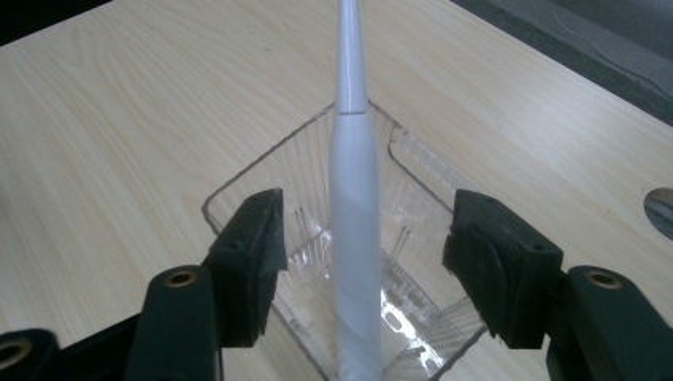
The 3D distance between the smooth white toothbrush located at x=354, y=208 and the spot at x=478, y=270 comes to 6 cm.
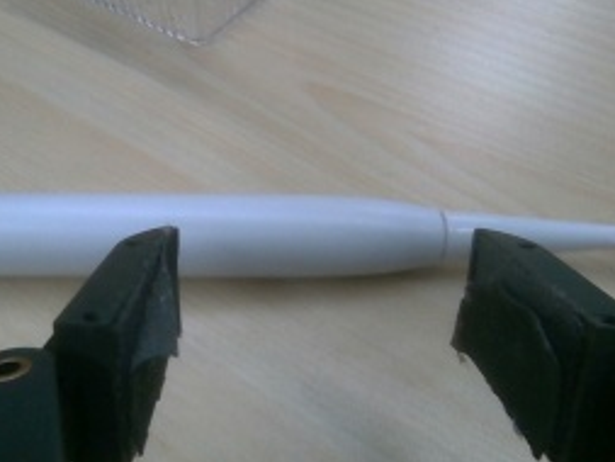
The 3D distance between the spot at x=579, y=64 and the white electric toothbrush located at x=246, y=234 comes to 17 cm.
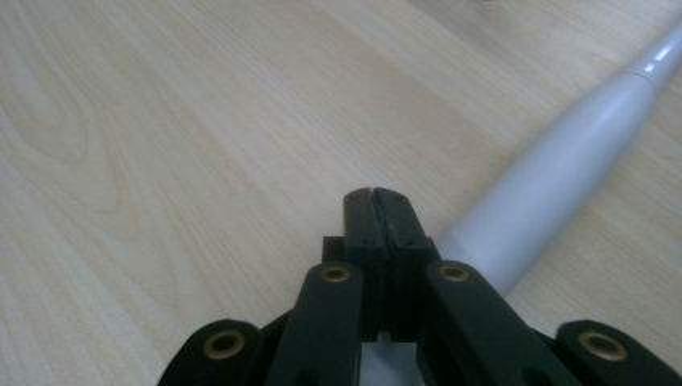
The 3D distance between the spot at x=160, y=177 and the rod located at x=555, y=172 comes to 15 cm.
